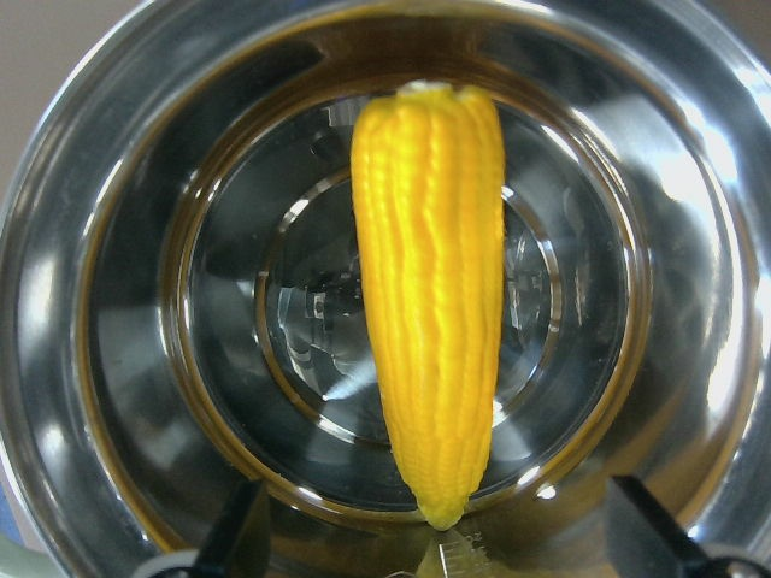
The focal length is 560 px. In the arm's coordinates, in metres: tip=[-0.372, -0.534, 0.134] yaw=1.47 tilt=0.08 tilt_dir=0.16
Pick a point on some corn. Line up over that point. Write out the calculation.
Corn: at (427, 155)
Going straight down, the gripper lands at: (421, 432)
Error right in the picture ≈ 0.000 m
Error up in the picture ≈ 0.096 m
Picture right, in the arm's axes = (cos(yaw), sin(yaw)) = (cos(1.47), sin(1.47)) = (0.101, 0.995)
Picture up, in the arm's axes = (-sin(yaw), cos(yaw)) = (-0.995, 0.101)
Move = error right * picture right + error up * picture up = 0.000 * (0.101, 0.995) + 0.096 * (-0.995, 0.101) = (-0.096, 0.010) m
Goal = tip + move = (-0.372, -0.534) + (-0.096, 0.010) = (-0.468, -0.524) m
Length of the move = sqrt((-0.096)^2 + 0.010^2) = 0.097 m
Lined up to begin with (within 0.02 m)? 0.097 >= 0.02, so no
